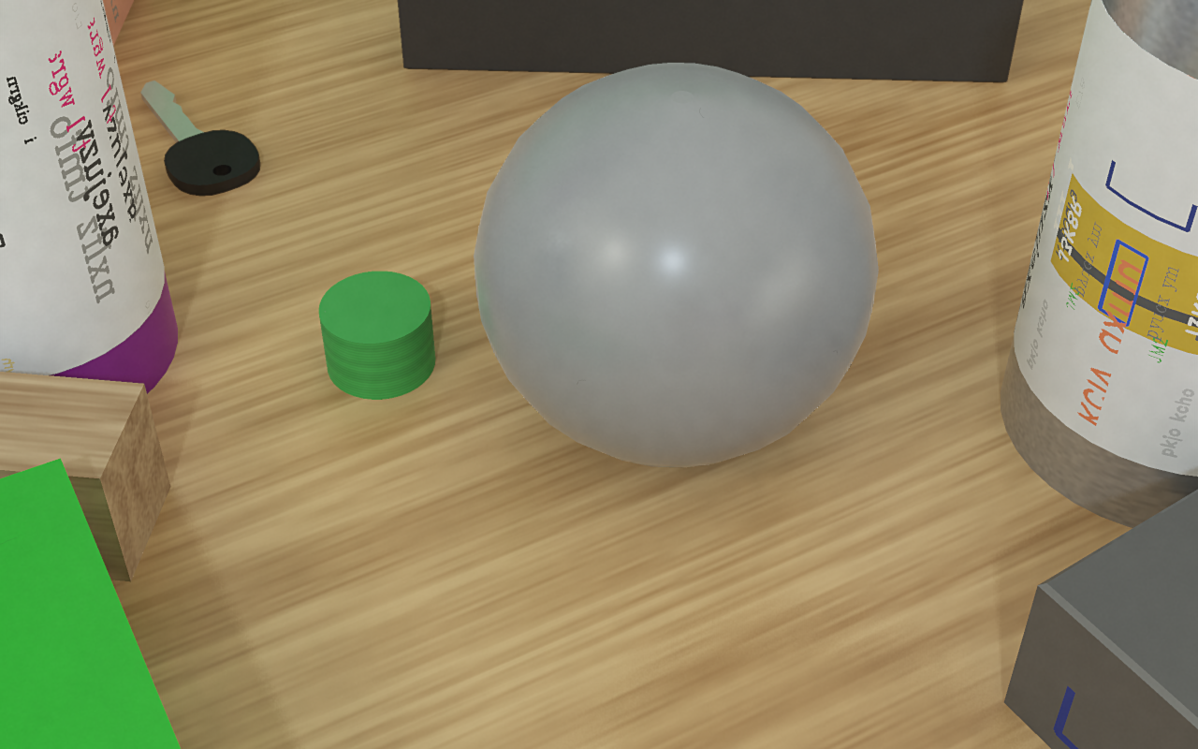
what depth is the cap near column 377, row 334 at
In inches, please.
11.6
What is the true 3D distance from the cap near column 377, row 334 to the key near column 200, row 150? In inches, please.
3.4
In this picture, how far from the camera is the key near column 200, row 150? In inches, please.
14.0
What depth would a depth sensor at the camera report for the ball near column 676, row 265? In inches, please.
9.6
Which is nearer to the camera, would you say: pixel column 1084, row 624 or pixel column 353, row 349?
pixel column 1084, row 624
